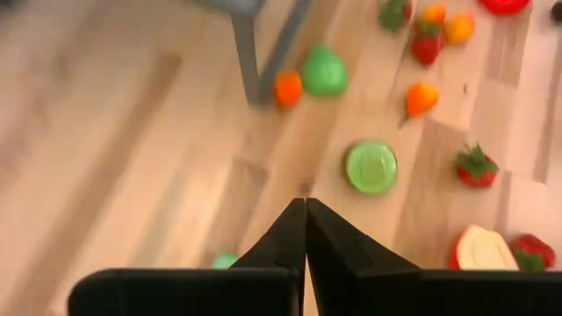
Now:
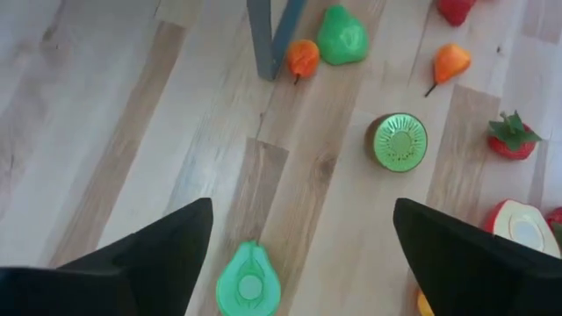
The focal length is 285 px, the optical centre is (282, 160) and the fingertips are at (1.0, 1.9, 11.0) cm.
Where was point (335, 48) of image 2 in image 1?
[317, 81]
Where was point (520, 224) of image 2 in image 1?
[482, 246]
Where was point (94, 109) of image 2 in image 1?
[94, 125]
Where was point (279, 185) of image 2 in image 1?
[259, 203]
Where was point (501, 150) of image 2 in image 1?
[468, 179]
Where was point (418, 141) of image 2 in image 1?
[389, 168]
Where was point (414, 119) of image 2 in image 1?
[387, 148]
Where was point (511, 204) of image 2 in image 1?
[474, 228]
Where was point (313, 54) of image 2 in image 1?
[297, 87]
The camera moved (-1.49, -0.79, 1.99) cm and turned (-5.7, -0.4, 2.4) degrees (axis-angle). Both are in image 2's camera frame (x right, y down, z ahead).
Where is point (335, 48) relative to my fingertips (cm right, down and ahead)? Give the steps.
In image 1: (317, 81)
Lens distortion: small
With the camera's turn undone = (317, 81) rotated by (5.7, 0.4, -2.4) degrees = (316, 48)
Disparity in x = 316 - 335 = -19 px
Pixels from centre = 316 - 282 = 34 px
Depth = (focal length * move right - pixels from centre * move ahead) / disparity = (285 * (-1.49) - 34 * 1.99) / (-19) = (-424.65 - 67.66) / (-19) = -492.31 / (-19) = 25.9 cm
Right of the camera = (x - centre x) * depth / focal length = (335 - 282) * 25.9 / 285 = 4.8 cm
Down from the camera = (y - centre y) * depth / focal length = (48 - 160) * 25.9 / 285 = -10.2 cm
Offset = (right, down, depth) - fingertips = (4.8, -10.2, 25.9) - (1.0, 1.9, 11.0) = (3.8, -12.1, 14.9) cm
Would the fingertips close on that exact spot? no
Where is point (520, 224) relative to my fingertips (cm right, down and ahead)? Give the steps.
In image 1: (482, 246)
Lens distortion: small
With the camera's turn undone = (482, 246) rotated by (5.7, 0.4, -2.4) degrees = (483, 208)
Disparity in x = 483 - 520 = -37 px
Pixels from centre = 483 - 282 = 201 px
Depth = (focal length * move right - pixels from centre * move ahead) / disparity = (285 * (-1.49) - 201 * 1.99) / (-37) = (-424.65 - 399.99) / (-37) = -824.64 / (-37) = 22.3 cm
Right of the camera ≈ 18.9 cm
Down from the camera ≈ 5.0 cm
Offset = (right, down, depth) - fingertips = (18.9, 5.0, 22.3) - (1.0, 1.9, 11.0) = (17.9, 3.1, 11.3) cm
Would the fingertips close on that exact spot? no
